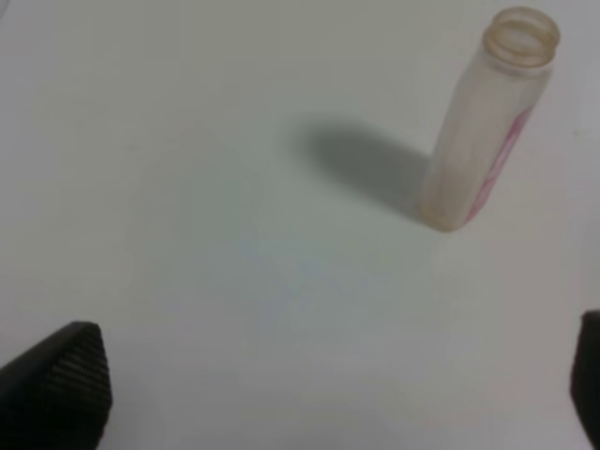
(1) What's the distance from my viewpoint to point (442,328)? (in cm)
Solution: Roughly 36.4 cm.
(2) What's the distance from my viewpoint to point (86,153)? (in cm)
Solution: Roughly 43.6 cm.
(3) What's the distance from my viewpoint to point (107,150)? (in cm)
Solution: Roughly 44.0 cm.
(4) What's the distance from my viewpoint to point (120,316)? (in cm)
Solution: Roughly 35.4 cm.
